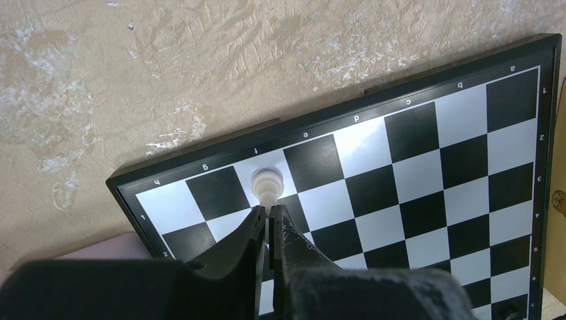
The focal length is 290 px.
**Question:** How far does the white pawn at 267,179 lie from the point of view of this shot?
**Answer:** ~17.2 centimetres

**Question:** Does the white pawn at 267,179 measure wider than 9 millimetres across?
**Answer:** Yep

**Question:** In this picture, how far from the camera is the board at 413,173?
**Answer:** ~18.6 centimetres

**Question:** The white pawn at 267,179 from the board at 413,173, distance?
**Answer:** ~9.5 centimetres

